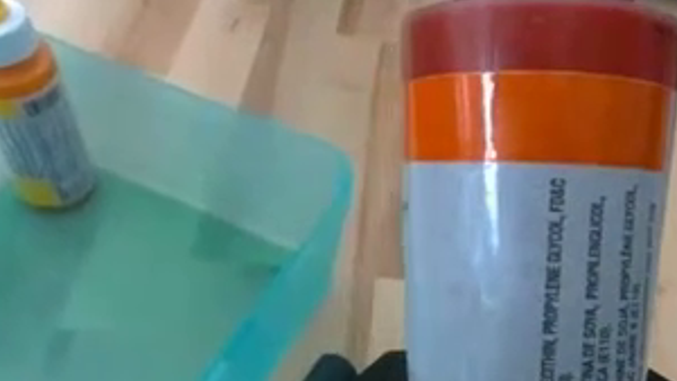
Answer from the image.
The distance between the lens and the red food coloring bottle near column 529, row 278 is 7.3 centimeters.
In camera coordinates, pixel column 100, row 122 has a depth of 37.0 centimeters.
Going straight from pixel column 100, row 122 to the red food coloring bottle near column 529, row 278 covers 32.7 centimeters.
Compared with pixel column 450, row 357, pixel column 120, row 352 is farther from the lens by 23.8 centimeters.
